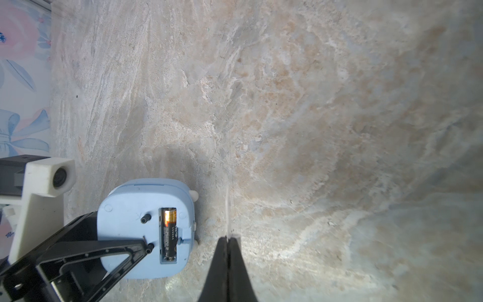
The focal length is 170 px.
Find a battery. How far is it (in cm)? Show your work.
Pixel: (170, 230)
Edge pixels: (169, 207), (170, 261)
Apparent size = sqrt((170 - 169)**2 + (261 - 207)**2) = 54 px
True size ~ 5.6 cm
Depth = focal length * true size / apparent size = 170 * 5.6 / 54 = 17.6 cm
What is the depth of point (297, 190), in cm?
15.4
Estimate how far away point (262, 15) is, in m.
0.174
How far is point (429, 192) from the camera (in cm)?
11.4
